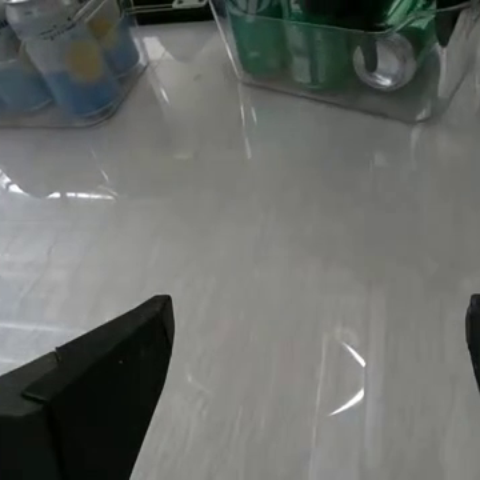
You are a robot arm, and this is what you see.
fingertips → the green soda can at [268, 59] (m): 0.40
